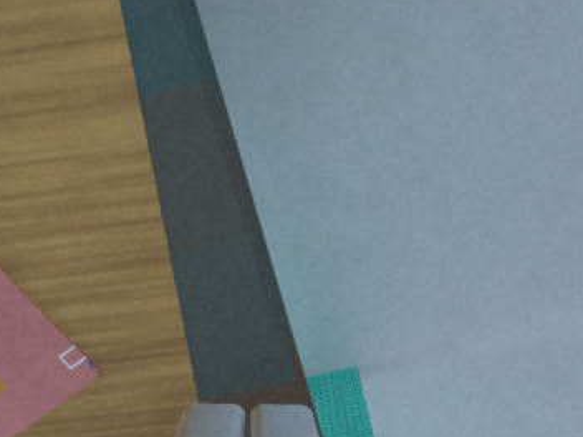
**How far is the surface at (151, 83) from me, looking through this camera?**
18.2 cm

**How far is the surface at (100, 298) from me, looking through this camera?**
20.3 cm

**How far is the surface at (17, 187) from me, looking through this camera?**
19.0 cm

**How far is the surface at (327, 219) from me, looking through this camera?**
87.0 cm

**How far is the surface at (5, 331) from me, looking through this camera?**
20.4 cm

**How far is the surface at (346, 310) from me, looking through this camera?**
91.5 cm

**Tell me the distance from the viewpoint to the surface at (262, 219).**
86.7 cm

